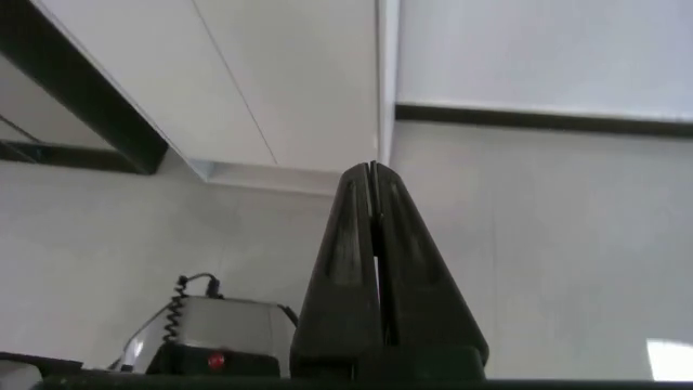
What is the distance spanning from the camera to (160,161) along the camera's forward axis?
1.11 meters

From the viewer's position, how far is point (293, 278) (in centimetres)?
92.0

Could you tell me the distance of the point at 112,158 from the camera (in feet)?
3.55

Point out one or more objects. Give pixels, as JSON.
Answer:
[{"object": "floor", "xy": [541, 238]}]
